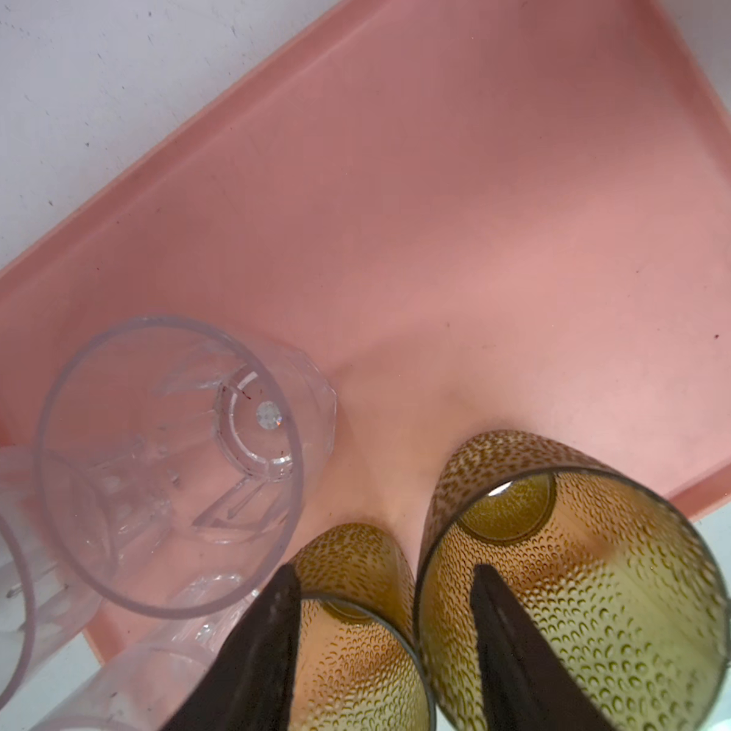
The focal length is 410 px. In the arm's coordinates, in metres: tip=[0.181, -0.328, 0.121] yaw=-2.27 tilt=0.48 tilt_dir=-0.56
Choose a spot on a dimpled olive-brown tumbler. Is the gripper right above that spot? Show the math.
Dimpled olive-brown tumbler: at (359, 577)
Where the gripper would land: (399, 470)
Gap right in the image ≈ -0.012 m
Gap up in the image ≈ -0.019 m
Image right, in the arm's axes = (cos(yaw), sin(yaw)) = (cos(-2.27), sin(-2.27)) = (-0.644, -0.765)
Image up, in the arm's axes = (-sin(yaw), cos(yaw)) = (0.765, -0.644)
Move = gap right · image right + gap up · image up = -0.012 · (-0.644, -0.765) + (-0.019) · (0.765, -0.644) = (-0.007, 0.021) m
Target = tip + move = (0.181, -0.328) + (-0.007, 0.021) = (0.174, -0.307) m
Length of the move = √((-0.007)² + 0.021²) = 0.022 m
Lined up (within 0.02 m)? 0.022 ≥ 0.02, so no
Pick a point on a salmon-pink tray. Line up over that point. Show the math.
Salmon-pink tray: at (473, 196)
Where the gripper would land: (399, 470)
Gap right in the image ≈ 0.035 m
Gap up in the image ≈ 0.123 m
Image right, in the arm's axes = (cos(yaw), sin(yaw)) = (cos(-2.27), sin(-2.27)) = (-0.644, -0.765)
Image up, in the arm's axes = (-sin(yaw), cos(yaw)) = (0.765, -0.644)
Move = gap right · image right + gap up · image up = 0.035 · (-0.644, -0.765) + 0.123 · (0.765, -0.644) = (0.072, -0.106) m
Target = tip + move = (0.181, -0.328) + (0.072, -0.106) = (0.253, -0.434) m
Length of the move = √(0.072² + (-0.106)²) = 0.128 m
Lined up to begin with (within 0.02 m)? 0.128 ≥ 0.02, so no
